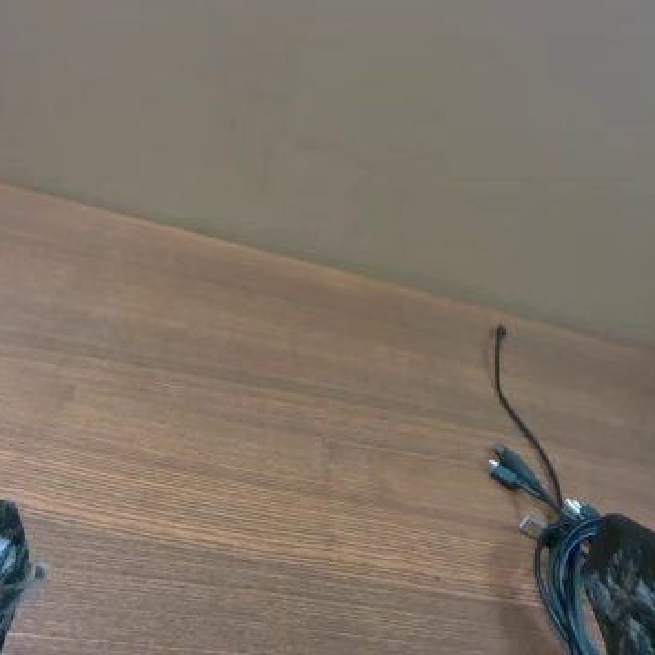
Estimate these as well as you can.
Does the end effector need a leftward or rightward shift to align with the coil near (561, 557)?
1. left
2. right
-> 2.
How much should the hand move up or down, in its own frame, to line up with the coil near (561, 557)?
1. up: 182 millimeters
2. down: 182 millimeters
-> 2.
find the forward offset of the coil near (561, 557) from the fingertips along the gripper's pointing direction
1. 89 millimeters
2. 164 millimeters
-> 2.
